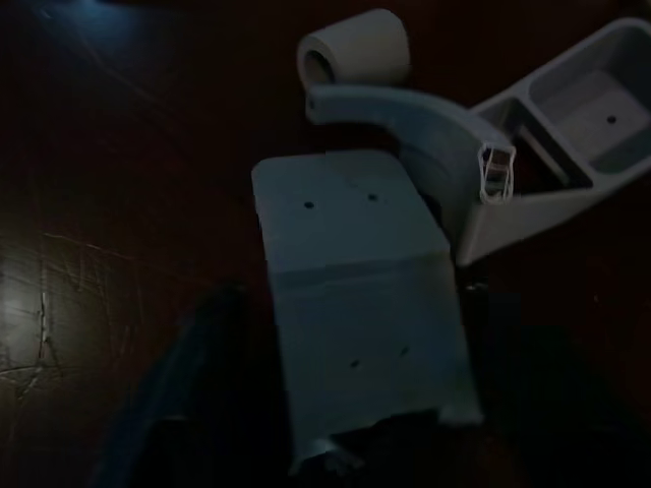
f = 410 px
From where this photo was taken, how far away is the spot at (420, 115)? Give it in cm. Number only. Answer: 11.4
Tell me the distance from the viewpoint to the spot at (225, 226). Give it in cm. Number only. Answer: 12.2
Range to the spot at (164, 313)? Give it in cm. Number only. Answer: 11.0
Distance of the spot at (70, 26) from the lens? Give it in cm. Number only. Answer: 16.2
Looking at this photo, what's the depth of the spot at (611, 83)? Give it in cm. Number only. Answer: 14.9
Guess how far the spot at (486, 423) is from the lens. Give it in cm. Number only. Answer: 8.8
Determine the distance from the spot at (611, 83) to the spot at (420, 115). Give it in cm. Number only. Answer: 8.8
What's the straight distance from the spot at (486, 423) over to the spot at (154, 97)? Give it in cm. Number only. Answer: 14.4
